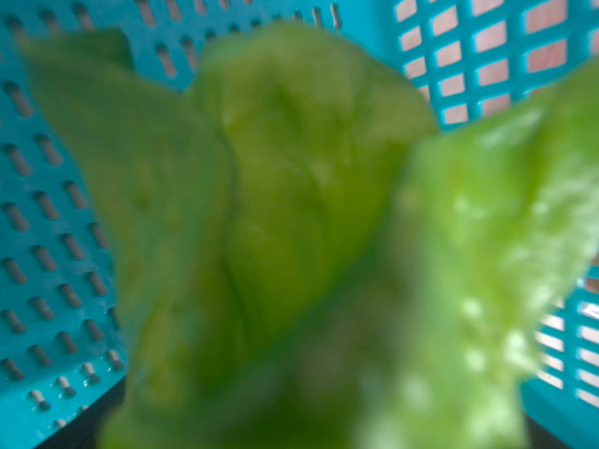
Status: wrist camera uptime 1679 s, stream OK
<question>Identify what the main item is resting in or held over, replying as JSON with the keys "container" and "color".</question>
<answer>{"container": "plastic basket", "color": "turquoise"}</answer>
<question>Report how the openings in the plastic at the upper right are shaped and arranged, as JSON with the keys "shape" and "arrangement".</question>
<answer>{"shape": "rectangular", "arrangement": "grid"}</answer>
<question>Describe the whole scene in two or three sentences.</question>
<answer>A bunch of green, leafy material that looks like lettuce fills the middle of the view, close to the camera and somewhat blurry. Behind it is a turquoise plastic basket with many openings. A pale surface shows through some of the gaps on the right.</answer>
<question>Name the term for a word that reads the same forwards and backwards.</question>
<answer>A palindrome</answer>
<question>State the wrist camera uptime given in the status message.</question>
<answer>1679 s</answer>
<question>Which way and how far, horizontally and vertically, to line the fingers up with the perforated basket @ <15, 194>? Answer in centimeters.</question>
<answer>left 9.2 / up 5.6</answer>
